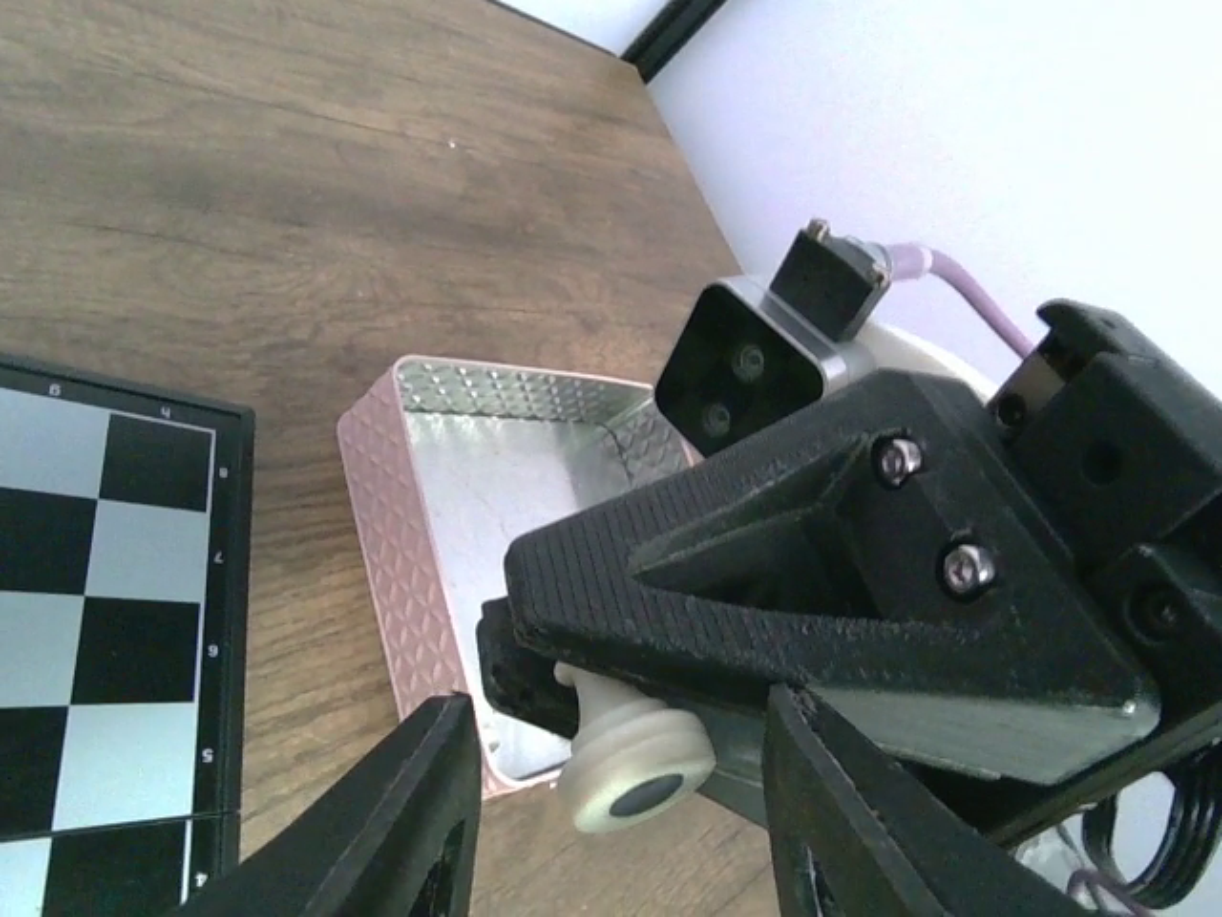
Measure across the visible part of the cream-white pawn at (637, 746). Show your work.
Physical size ≈ 1.7 cm
Opposite edges: (571, 748), (710, 745)
Size in the image = √((710 - 571)² + (748 - 745)²) = 139 px
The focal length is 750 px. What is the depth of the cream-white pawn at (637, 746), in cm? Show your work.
Distance from the camera = focal length × physical size / size in the image = 750 × 1.7 / 139 = 9.2 cm
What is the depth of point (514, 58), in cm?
57.7
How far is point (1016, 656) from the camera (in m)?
0.09
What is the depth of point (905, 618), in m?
0.11
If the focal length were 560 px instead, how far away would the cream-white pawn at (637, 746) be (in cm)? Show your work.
Distance from the camera = focal length × physical size / size in the image = 560 × 1.7 / 139 = 6.8 cm
